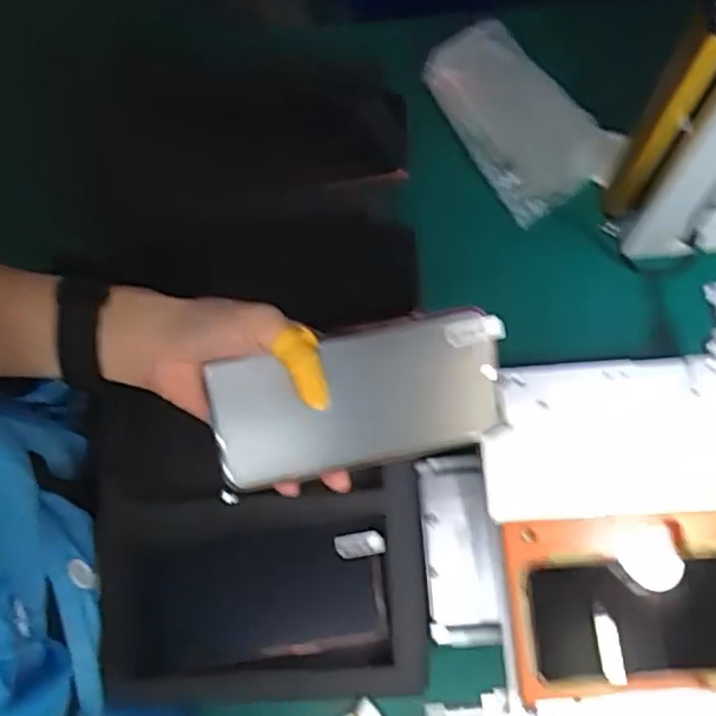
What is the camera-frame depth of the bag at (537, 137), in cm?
69.7
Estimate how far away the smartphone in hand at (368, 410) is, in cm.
41.0
